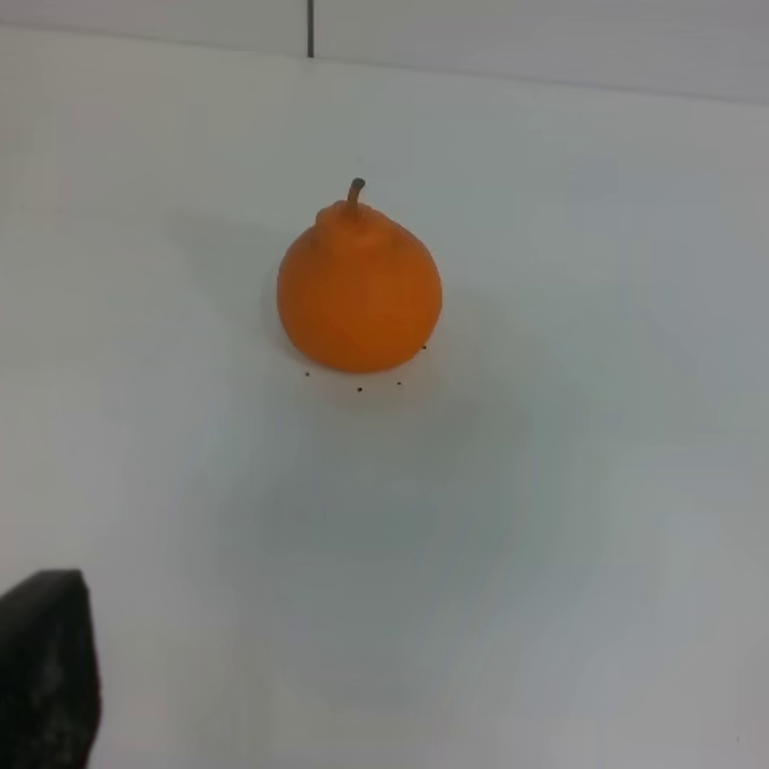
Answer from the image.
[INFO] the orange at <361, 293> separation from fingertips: 0.349 metres
